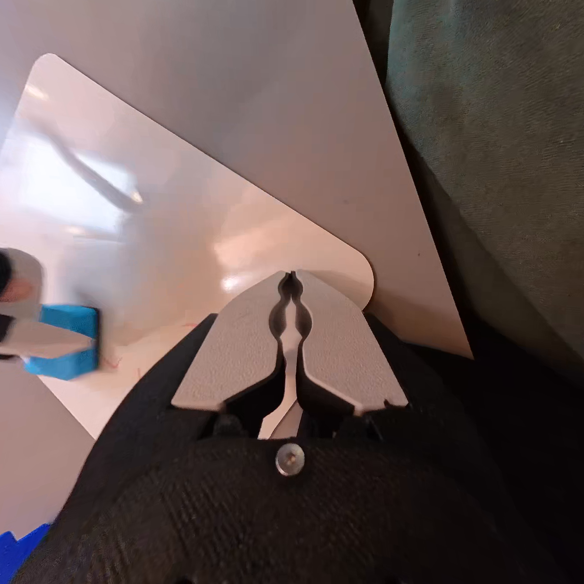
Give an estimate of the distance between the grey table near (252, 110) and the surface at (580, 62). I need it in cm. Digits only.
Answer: 14.4
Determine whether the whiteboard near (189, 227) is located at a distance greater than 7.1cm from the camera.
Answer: yes
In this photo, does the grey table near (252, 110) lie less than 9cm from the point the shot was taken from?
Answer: no
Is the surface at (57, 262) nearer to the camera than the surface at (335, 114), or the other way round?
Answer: surface at (335, 114)
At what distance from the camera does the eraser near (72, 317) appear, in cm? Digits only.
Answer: 17.6
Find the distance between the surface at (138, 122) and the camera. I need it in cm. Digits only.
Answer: 17.6
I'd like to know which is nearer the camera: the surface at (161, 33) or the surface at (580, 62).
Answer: surface at (580, 62)
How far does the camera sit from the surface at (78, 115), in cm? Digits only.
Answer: 19.0
